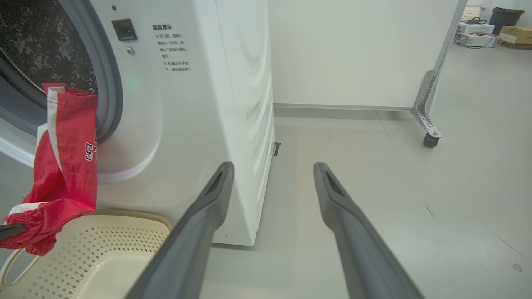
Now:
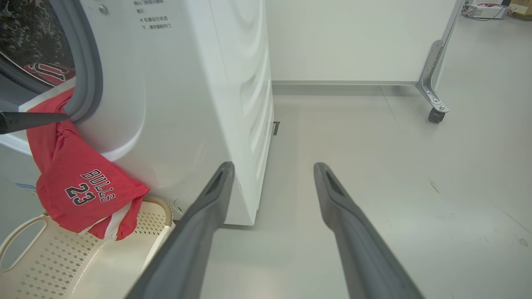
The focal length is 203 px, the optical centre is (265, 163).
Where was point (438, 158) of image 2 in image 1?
[433, 182]
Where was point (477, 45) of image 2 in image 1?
[469, 73]
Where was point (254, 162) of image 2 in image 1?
[256, 183]
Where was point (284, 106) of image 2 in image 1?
[285, 127]
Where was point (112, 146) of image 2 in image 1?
[128, 165]
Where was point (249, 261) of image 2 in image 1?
[248, 282]
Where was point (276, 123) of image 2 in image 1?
[277, 144]
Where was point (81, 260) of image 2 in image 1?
[82, 275]
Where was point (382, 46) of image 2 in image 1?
[378, 75]
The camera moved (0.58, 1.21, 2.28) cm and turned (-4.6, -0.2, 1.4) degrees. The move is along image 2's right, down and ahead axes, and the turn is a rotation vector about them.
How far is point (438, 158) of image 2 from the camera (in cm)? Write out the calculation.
Same point in image 1: (433, 182)
Lens distortion: too large to triangulate
Depth by eye ≈ 60.2 cm
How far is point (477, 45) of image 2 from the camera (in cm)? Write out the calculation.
Same point in image 1: (469, 73)
Lens distortion: too large to triangulate
Depth by eye ≈ 124.3 cm
